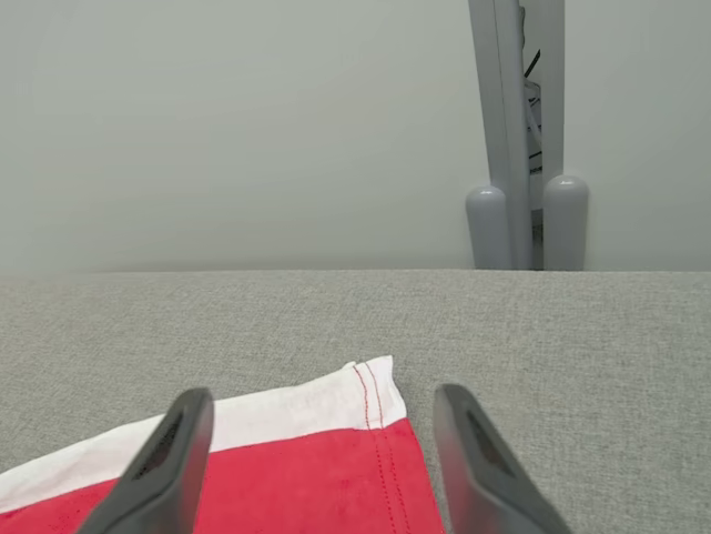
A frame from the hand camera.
<question>What's the additional depth of the surface at (491, 255) compared with the surface at (496, 3) in cm? Answer in a sentence.</question>
<answer>The depth of the surface at (491, 255) minus the depth of the surface at (496, 3) comes out to 15.2 centimeters.</answer>
<question>Report the depth value at the surface at (4, 401). Give it in cm. Answer in a sentence.</question>
<answer>The surface at (4, 401) is at a depth of 33.7 centimeters.</answer>
<question>distance from camera to the surface at (453, 360) in cm? Answer in a sentence.</question>
<answer>The surface at (453, 360) has a depth from the camera of 28.5 centimeters.</answer>
<question>Estimate how far the surface at (453, 360) lies from the surface at (434, 173) in the physical scene. Give it in cm. Answer in a sentence.</question>
<answer>The straight-line distance between the surface at (434, 173) and the surface at (453, 360) is 31.4 centimeters.</answer>
<question>Compare the depth of the surface at (626, 532) and the surface at (114, 241). Which is farther? Answer in a sentence.</question>
<answer>Of the surface at (626, 532) and the surface at (114, 241), the camera is farther from the surface at (114, 241).</answer>
<question>Give the depth of the surface at (434, 173) relative to the camera. Give it in cm. Answer in a sentence.</question>
<answer>Relative to the camera, the surface at (434, 173) sits at a depth of 56.4 centimeters.</answer>
<question>how far the surface at (491, 255) from the surface at (114, 241)
Give it in cm. Answer in a sentence.</question>
<answer>As the crow flies, the surface at (491, 255) to the surface at (114, 241) is 52.8 centimeters.</answer>
<question>I want to know how far the surface at (496, 3) is from the surface at (4, 401). Give it in cm. Answer in a sentence.</question>
<answer>The surface at (496, 3) and the surface at (4, 401) are 47.0 centimeters apart.</answer>
